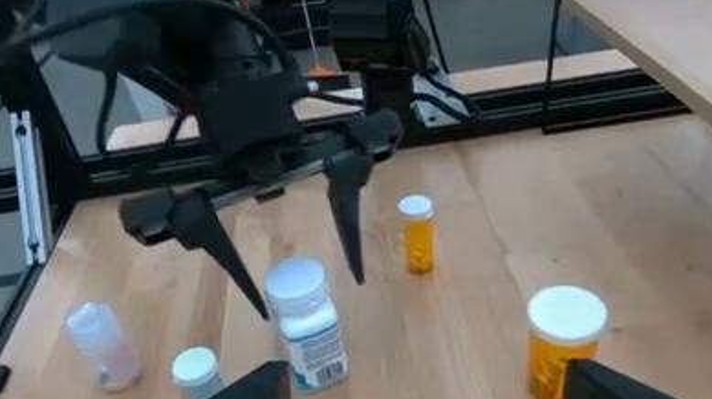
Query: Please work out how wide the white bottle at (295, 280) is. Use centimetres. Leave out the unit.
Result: 3.5
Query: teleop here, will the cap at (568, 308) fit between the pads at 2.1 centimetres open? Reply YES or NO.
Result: NO
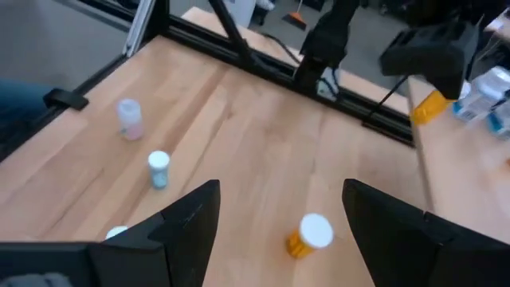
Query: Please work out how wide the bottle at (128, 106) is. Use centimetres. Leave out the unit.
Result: 2.9
